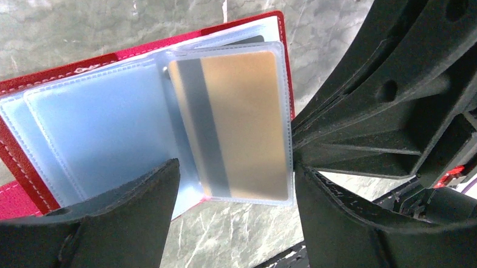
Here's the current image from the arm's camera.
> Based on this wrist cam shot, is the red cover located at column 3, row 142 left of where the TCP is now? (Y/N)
Y
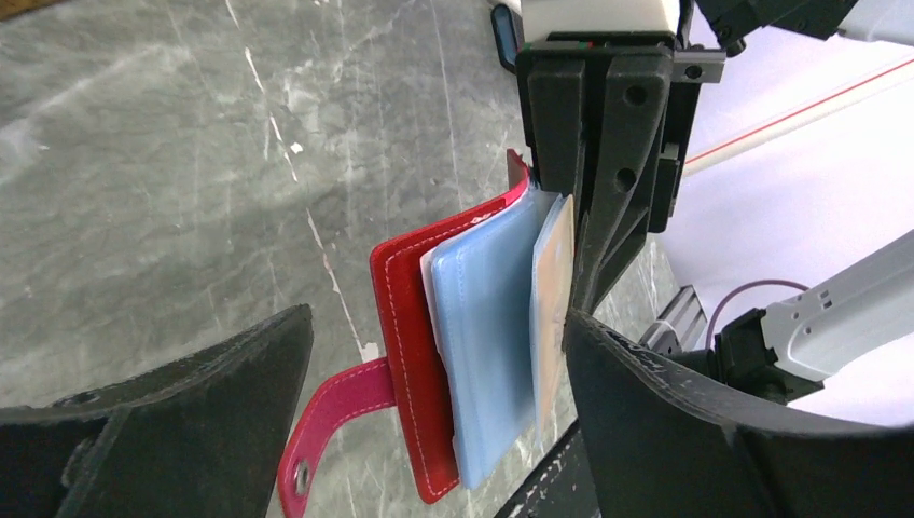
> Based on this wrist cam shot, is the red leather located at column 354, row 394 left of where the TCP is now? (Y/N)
Y
